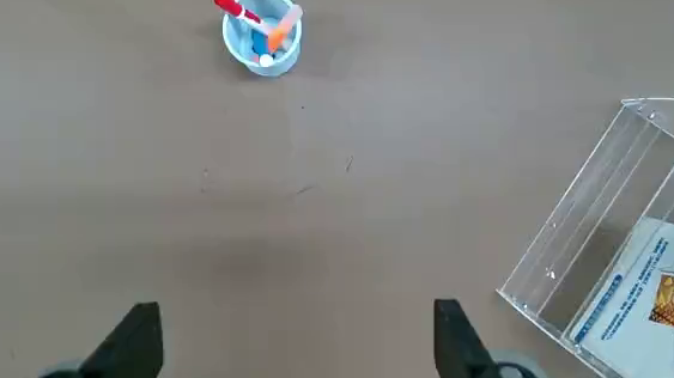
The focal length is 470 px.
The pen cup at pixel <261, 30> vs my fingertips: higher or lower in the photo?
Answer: The pen cup at pixel <261, 30> is higher in the photo.
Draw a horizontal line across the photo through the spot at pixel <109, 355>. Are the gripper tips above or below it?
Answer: The gripper tips appear above the spot at pixel <109, 355> in the photo.
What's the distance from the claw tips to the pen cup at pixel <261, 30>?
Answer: About 44.6 centimeters straight-line.
